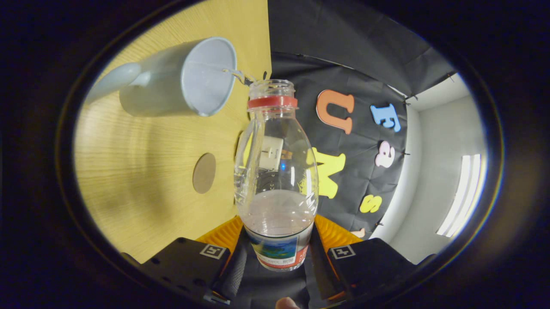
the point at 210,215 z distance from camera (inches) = 15.5
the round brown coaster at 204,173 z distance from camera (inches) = 13.1
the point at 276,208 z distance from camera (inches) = 3.4
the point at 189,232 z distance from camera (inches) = 10.3
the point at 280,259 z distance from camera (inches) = 3.9
